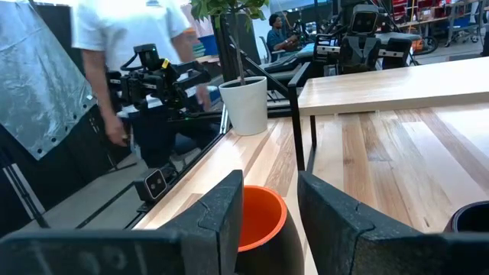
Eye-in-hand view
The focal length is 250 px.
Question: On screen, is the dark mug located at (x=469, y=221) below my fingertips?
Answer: Yes.

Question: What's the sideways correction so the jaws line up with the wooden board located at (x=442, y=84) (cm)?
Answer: Laterally, the wooden board located at (x=442, y=84) lies away from the gripper tips by 24.0 centimetres to the right.

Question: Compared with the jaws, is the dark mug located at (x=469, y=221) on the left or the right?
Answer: To bring the tool in line with the dark mug located at (x=469, y=221), nudge it right.

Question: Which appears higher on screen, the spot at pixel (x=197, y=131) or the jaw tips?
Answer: In the photo, the spot at pixel (x=197, y=131) appears higher than the jaw tips.

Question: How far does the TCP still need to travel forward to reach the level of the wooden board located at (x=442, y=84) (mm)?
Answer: Only counting the approach direction, the wooden board located at (x=442, y=84) is forward of the fingertip plane by 228 millimetres.

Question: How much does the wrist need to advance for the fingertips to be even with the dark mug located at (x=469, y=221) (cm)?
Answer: Looking down the gripper's axis, the fingertips are behind the dark mug located at (x=469, y=221) by 4.9 centimetres.

